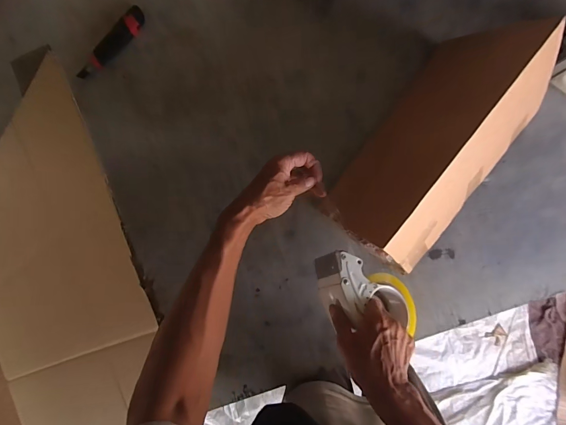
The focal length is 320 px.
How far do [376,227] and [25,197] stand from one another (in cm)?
58.6

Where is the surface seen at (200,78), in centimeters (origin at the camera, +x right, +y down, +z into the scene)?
(-16.2, -26.1, 62.5)

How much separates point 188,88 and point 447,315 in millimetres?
642

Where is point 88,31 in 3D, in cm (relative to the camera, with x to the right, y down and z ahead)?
(-38.4, -35.5, 62.4)

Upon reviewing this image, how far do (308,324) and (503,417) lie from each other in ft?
3.85

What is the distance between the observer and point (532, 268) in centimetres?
58.3

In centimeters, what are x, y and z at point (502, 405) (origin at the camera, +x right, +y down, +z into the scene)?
(83.6, 73.6, 126.2)

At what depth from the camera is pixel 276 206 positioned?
1.419 ft

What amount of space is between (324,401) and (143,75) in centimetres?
67.6

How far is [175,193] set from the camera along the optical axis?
623 mm

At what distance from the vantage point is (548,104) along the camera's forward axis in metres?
0.57

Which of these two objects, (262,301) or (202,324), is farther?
(262,301)

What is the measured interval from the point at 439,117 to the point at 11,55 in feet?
2.64

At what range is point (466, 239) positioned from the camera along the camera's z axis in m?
0.59

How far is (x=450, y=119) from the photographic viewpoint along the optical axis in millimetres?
461

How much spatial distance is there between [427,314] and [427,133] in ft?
1.06

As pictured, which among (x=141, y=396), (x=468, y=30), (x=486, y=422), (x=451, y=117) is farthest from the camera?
(x=486, y=422)

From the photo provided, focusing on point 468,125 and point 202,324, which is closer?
point 202,324

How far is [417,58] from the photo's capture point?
592 millimetres

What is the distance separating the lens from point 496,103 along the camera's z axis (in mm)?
421

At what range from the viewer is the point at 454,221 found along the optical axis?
58.5cm

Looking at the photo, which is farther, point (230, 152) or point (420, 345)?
point (420, 345)

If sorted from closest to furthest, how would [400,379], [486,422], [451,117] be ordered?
[400,379]
[451,117]
[486,422]
